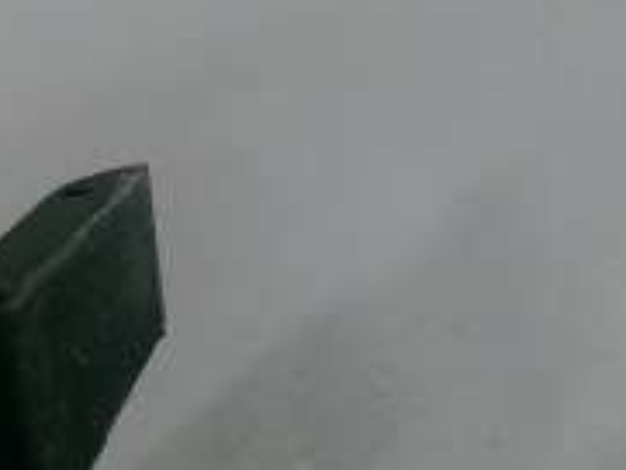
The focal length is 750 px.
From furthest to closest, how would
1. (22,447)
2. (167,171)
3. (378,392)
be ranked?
(167,171)
(378,392)
(22,447)

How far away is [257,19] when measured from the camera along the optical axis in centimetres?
18.1

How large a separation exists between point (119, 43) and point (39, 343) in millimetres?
116

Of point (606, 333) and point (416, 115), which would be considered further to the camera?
point (416, 115)

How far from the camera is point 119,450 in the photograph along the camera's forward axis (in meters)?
0.137

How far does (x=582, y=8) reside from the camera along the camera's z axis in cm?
18.3

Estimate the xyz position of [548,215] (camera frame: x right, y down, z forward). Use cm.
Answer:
(5.1, -0.4, 15.7)

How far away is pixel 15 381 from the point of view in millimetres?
74

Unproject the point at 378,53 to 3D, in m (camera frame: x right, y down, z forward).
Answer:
(0.016, -0.043, 0.176)

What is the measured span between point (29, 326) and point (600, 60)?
149 millimetres

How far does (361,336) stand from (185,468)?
0.040 m

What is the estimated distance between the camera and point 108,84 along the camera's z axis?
0.172 metres

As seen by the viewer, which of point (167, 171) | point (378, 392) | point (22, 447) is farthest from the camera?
point (167, 171)

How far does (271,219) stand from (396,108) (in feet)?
0.128

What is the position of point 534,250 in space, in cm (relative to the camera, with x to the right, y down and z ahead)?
(4.7, 0.3, 15.4)

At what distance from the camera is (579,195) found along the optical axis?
0.523 feet

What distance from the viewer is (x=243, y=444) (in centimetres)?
13.8

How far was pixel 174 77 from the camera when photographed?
0.173 metres

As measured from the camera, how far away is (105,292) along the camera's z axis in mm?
92

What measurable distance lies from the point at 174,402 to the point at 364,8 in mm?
103

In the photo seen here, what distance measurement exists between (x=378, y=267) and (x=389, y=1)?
7.1cm

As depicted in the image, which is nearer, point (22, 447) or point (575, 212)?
point (22, 447)
